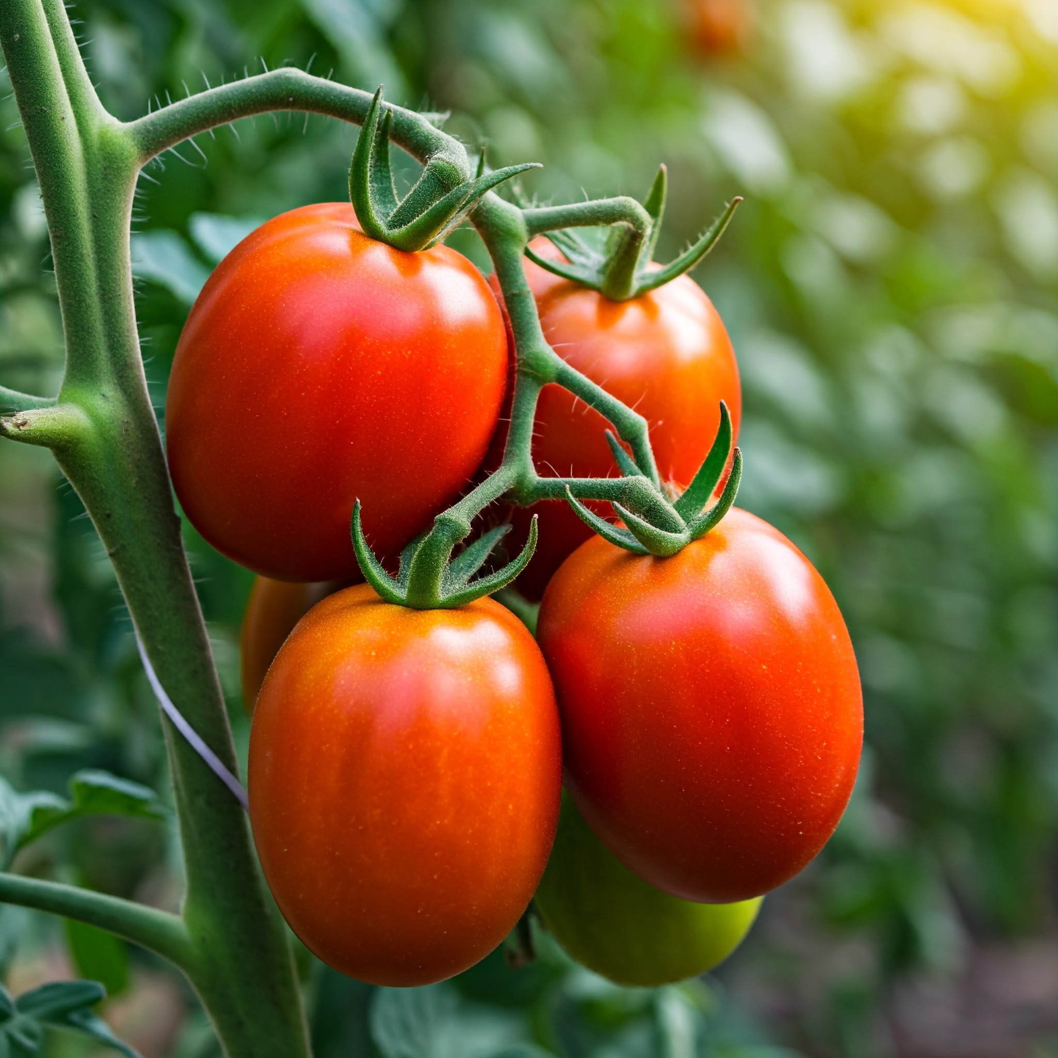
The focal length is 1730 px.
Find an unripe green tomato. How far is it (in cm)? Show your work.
Pixel: (631, 915)
Opposite edges: (544, 873), (721, 960)
Apparent size = √((721 - 544)² + (960 - 873)²) = 197 px
Actual size ≈ 4.1 cm
Depth = focal length × actual size / apparent size = 1730 × 4.1 / 197 = 36.0 cm
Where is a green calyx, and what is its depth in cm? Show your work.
Pixel: (629, 252)
Opposite edges: (541, 267), (733, 214)
Apparent size = √((733 - 541)² + (267 - 214)²) = 199 px
Actual size ≈ 3.9 cm
Depth = focal length × actual size / apparent size = 1730 × 3.9 / 199 = 33.9 cm
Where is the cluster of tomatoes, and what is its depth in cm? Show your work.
Pixel: (468, 686)
Opposite edges: (261, 231), (706, 966)
Apparent size = √((706 - 261)² + (966 - 231)²) = 859 px
Actual size ≈ 15.1 cm
Depth = focal length × actual size / apparent size = 1730 × 15.1 / 859 = 30.4 cm
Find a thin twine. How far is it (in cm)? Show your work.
Pixel: (190, 731)
Opposite edges: (136, 632), (248, 809)
Apparent size = √((248 - 136)² + (809 - 632)²) = 209 px
Actual size ≈ 3.9 cm
Depth = focal length × actual size / apparent size = 1730 × 3.9 / 209 = 32.3 cm
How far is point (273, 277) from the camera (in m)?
0.302
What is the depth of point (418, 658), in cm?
29.3
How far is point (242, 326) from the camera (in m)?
0.302
